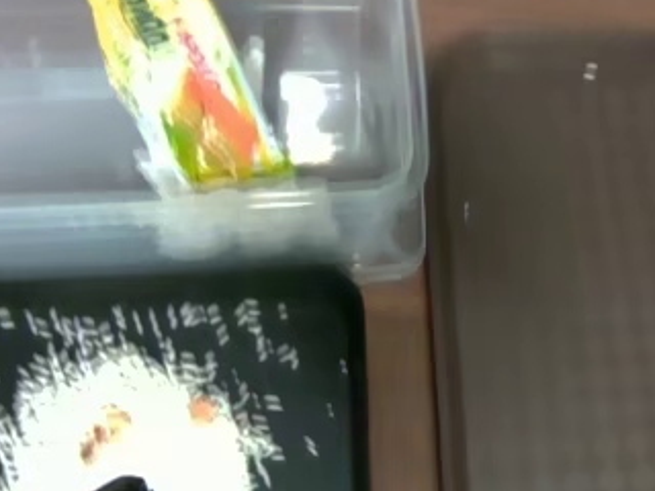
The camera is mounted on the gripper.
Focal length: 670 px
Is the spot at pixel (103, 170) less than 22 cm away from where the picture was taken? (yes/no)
no
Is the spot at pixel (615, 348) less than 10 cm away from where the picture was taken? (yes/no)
no
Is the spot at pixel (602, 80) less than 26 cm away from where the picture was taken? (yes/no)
no
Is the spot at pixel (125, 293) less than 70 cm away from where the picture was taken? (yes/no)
yes
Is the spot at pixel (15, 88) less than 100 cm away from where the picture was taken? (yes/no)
yes
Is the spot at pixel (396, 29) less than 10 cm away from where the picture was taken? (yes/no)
no
